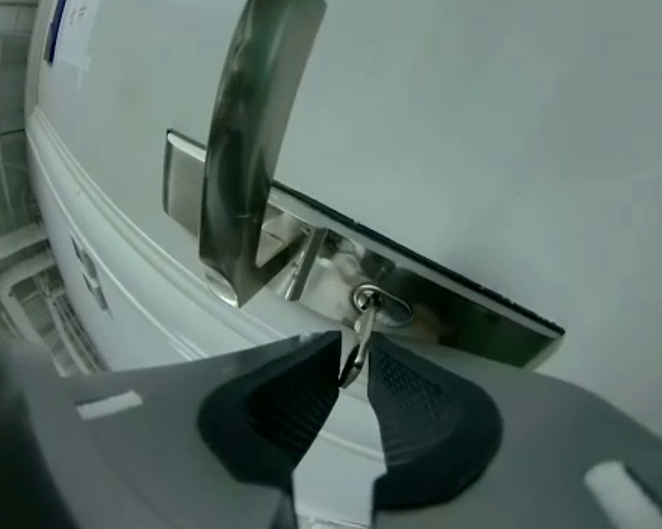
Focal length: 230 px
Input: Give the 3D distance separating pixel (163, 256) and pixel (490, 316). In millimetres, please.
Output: 305mm
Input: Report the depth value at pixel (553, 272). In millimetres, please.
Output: 103mm
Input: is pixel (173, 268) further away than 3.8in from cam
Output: yes
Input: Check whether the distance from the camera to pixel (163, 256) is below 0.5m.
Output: yes
